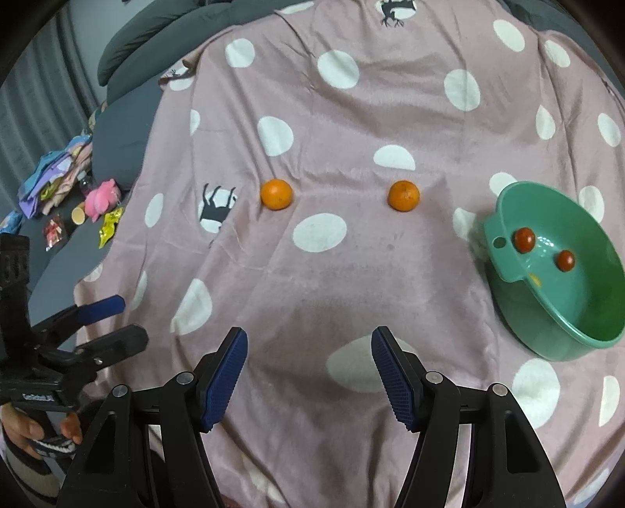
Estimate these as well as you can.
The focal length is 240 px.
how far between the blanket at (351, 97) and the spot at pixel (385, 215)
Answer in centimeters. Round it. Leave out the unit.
19

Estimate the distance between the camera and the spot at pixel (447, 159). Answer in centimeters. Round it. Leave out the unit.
32

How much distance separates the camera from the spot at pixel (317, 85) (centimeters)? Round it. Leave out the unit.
30

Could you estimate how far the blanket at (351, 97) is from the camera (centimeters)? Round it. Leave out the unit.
30

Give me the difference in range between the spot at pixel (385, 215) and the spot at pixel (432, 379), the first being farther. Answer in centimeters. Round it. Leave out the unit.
22

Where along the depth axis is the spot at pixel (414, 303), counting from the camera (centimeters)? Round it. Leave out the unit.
21

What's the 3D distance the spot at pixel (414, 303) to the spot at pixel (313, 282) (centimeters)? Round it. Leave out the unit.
10

